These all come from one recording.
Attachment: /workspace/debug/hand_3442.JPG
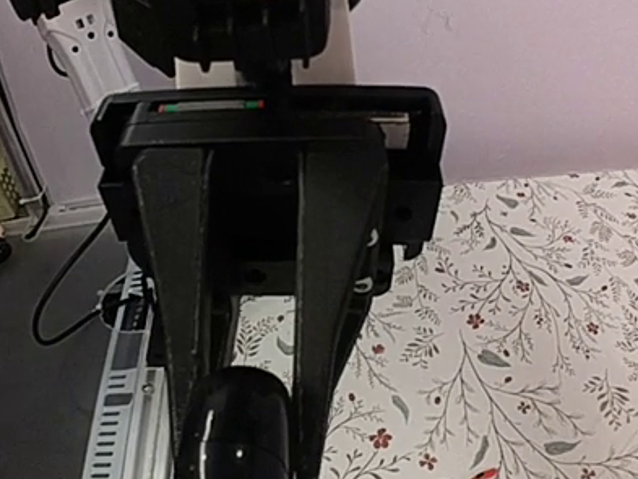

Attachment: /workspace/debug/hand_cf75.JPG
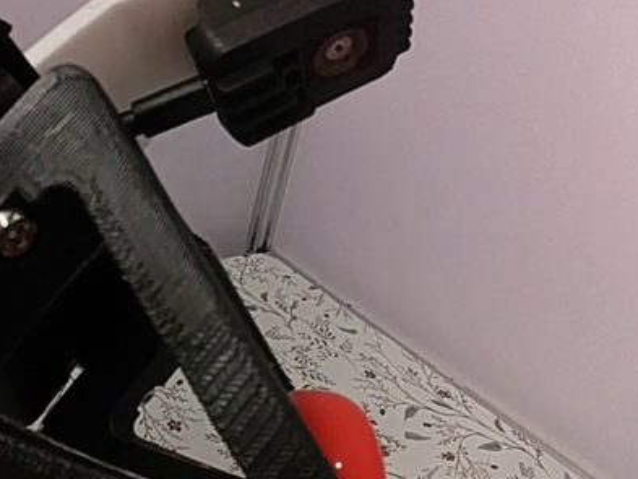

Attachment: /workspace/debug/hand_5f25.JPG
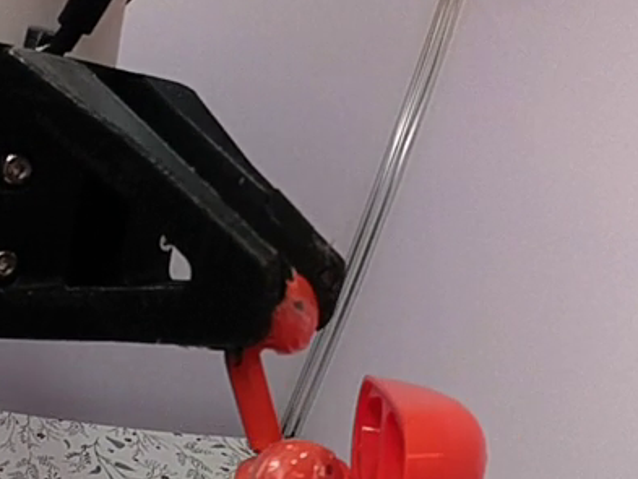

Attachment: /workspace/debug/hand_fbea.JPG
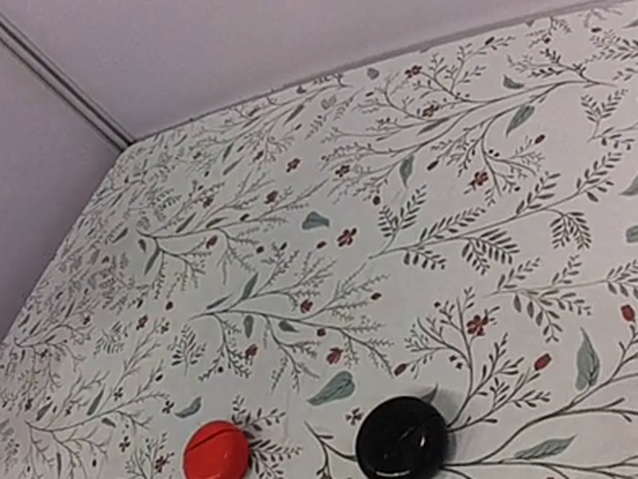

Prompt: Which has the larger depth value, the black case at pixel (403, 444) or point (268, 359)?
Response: point (268, 359)

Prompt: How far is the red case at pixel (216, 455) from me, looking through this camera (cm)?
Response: approx. 32.4 centimetres

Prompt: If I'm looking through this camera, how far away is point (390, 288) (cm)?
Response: approx. 35.5 centimetres

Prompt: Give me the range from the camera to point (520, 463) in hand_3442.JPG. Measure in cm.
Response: approx. 41.9 centimetres

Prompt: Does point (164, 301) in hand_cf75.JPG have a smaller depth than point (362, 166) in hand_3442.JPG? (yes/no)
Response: yes

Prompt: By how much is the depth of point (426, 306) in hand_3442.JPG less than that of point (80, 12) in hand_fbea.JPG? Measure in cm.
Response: 14.8 centimetres

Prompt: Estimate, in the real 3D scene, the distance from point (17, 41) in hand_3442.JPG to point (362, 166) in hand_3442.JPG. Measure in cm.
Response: approx. 64.4 centimetres

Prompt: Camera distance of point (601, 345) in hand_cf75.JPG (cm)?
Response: approx. 55.0 centimetres

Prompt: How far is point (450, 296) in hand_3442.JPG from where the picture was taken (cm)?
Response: approx. 57.0 centimetres

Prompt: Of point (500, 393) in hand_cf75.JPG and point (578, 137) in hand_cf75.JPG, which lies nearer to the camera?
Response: point (578, 137) in hand_cf75.JPG

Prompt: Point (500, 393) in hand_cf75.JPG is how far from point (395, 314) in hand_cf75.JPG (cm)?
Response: approx. 18.2 centimetres

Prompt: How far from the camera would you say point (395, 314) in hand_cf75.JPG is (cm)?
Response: approx. 74.4 centimetres

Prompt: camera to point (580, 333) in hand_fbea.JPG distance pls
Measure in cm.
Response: approx. 25.6 centimetres

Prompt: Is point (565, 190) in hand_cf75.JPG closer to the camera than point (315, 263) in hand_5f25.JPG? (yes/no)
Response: no

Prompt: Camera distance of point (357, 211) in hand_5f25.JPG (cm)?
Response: approx. 100.7 centimetres

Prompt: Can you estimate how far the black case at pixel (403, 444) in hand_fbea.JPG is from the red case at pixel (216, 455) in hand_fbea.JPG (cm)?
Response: approx. 12.9 centimetres

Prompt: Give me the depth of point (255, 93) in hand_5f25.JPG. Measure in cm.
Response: approx. 83.7 centimetres

